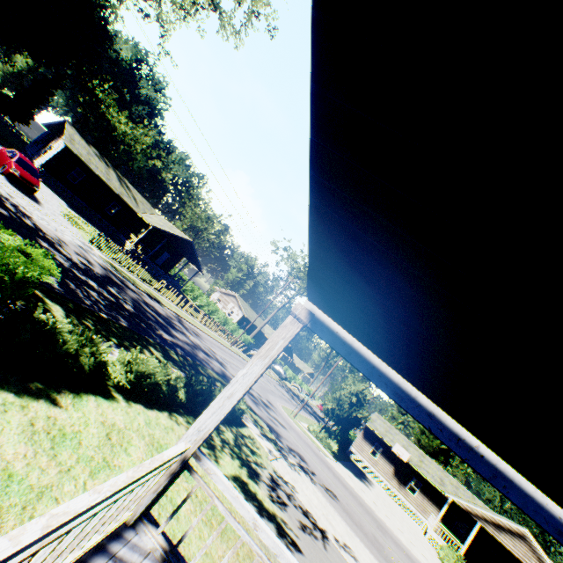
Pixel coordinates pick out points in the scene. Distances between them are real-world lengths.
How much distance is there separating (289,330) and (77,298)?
10355 millimetres

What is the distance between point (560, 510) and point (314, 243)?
13.5 ft

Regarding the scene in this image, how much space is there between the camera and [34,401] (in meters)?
5.11

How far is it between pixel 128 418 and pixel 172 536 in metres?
2.86

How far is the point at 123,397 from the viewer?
24.5 ft

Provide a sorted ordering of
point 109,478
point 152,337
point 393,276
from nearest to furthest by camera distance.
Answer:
point 393,276
point 109,478
point 152,337

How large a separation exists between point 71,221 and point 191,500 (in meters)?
24.8

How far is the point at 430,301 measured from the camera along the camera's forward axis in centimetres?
171

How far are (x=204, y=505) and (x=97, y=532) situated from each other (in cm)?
430

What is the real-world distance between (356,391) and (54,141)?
1652 inches

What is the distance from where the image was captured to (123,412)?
22.7ft

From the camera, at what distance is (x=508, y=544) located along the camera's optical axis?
24312mm

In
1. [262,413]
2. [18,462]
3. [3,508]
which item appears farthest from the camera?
[262,413]

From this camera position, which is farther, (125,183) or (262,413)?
(125,183)

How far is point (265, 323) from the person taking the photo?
44.8 m

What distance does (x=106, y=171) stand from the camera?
33750mm

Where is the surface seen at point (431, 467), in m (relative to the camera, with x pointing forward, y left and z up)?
(34.19, -18.22, -22.60)

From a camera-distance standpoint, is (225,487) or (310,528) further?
(310,528)

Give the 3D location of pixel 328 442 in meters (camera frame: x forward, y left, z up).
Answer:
(25.45, -4.26, -14.60)

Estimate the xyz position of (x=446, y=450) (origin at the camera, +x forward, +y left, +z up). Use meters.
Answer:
(42.38, -24.83, -25.49)

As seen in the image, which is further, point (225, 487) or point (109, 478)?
point (109, 478)

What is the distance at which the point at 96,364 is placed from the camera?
6.73 m

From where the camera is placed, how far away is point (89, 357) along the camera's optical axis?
664 cm
